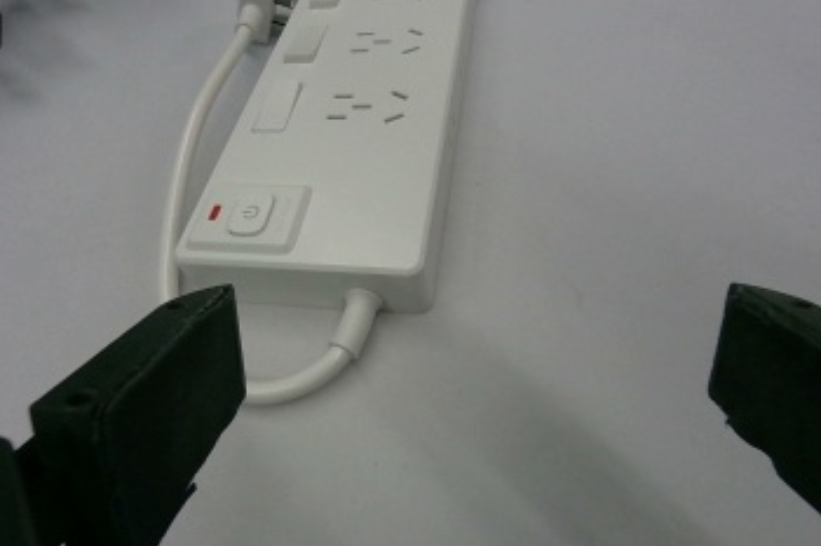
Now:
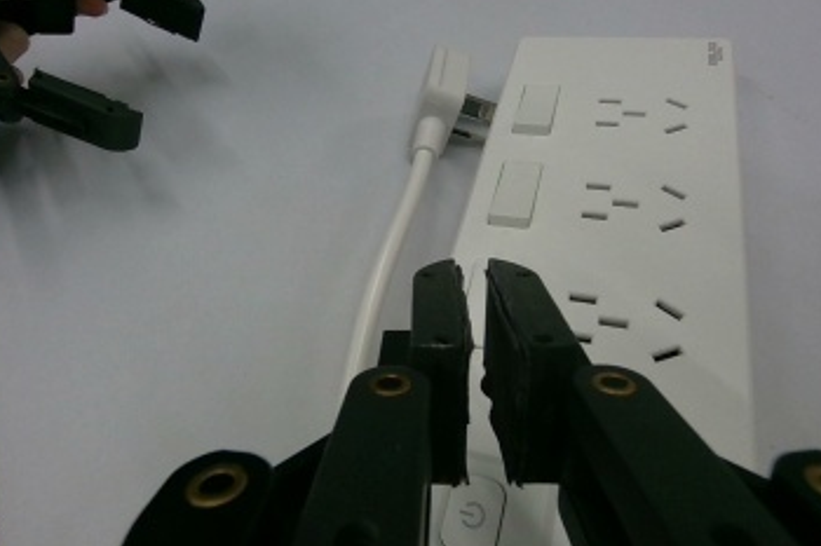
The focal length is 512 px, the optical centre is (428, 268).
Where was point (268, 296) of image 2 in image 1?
[122, 148]
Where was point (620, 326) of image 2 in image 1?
[366, 108]
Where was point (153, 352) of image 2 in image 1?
[22, 196]
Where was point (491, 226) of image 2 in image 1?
[286, 64]
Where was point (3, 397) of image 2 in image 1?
out of view
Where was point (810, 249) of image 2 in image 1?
[523, 75]
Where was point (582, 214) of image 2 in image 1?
[351, 50]
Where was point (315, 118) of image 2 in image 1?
[166, 29]
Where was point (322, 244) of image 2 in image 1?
[168, 111]
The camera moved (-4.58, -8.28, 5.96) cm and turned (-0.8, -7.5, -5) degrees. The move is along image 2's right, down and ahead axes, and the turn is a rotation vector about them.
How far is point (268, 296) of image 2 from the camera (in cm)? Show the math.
Same point in image 1: (122, 148)
Lens distortion: small
Without the rotation = (122, 148) rotated by (0.8, 7.5, 5) degrees = (217, 126)
Disparity in y = 126 − 296 = -170 px
Pixels from centre = 126 − 268 = -142 px
Depth = (focal length × move down − pixels from centre × move ahead) ÷ disparity = (512 × (-8.28) − (-142) × 5.96) ÷ (-170) = (-4239.36 − (-846.32)) ÷ (-170) = -3393.04 ÷ (-170) = 20.0 cm
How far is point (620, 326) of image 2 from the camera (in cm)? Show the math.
Same point in image 1: (366, 108)
Lens distortion: small
Without the rotation = (366, 108) rotated by (0.8, 7.5, 5) degrees = (448, 99)
Disparity in y = 99 − 326 = -227 px
Pixels from centre = 99 − 268 = -169 px
Depth = (focal length × move down − pixels from centre × move ahead) ÷ disparity = (512 × (-8.28) − (-169) × 5.96) ÷ (-227) = (-4239.36 − (-1007.24)) ÷ (-227) = -3232.12 ÷ (-227) = 14.2 cm
